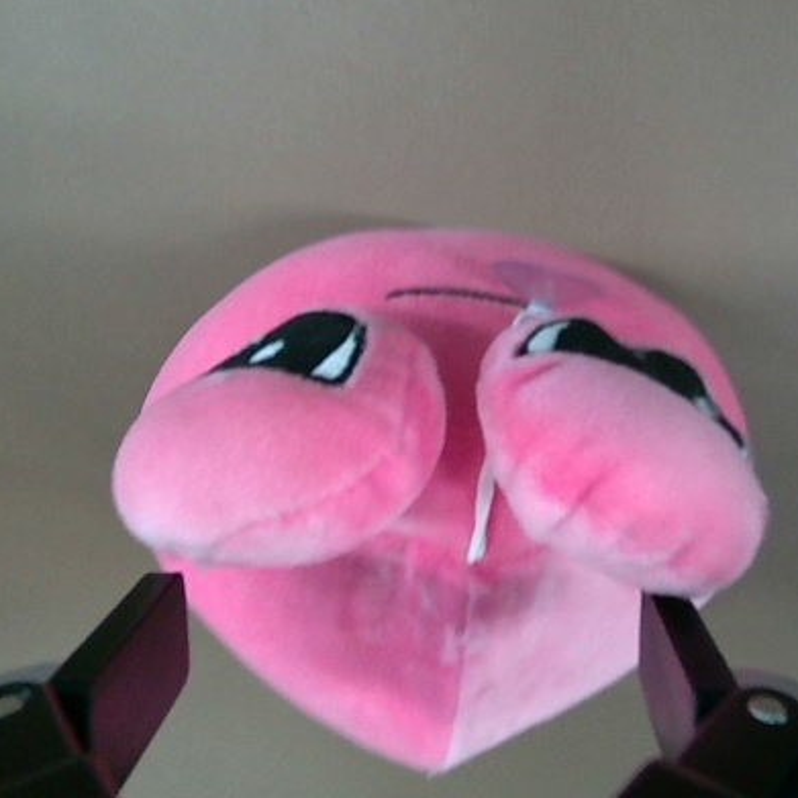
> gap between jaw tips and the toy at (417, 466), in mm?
46 millimetres.
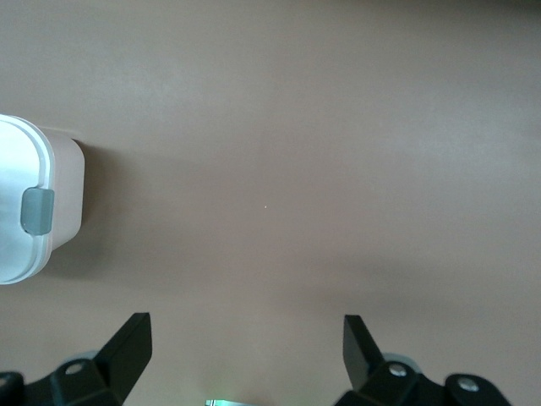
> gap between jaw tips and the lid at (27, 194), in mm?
433 millimetres.
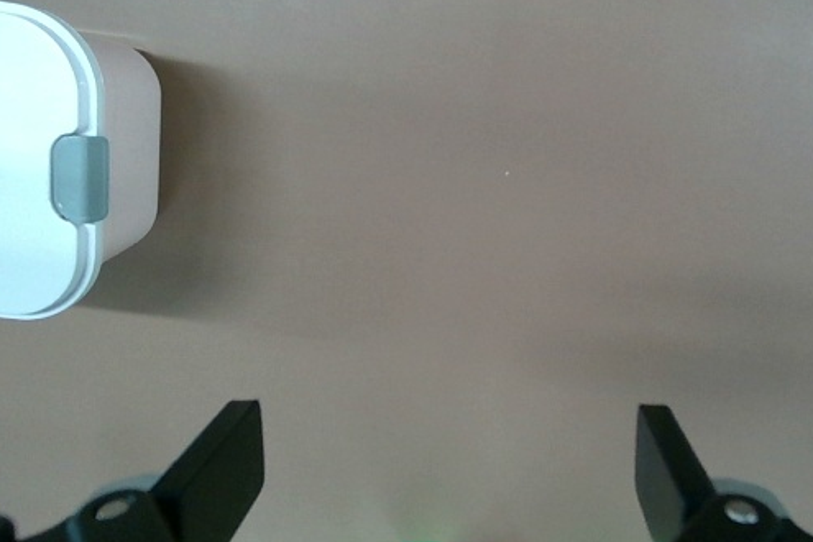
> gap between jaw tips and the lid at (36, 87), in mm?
447 millimetres.
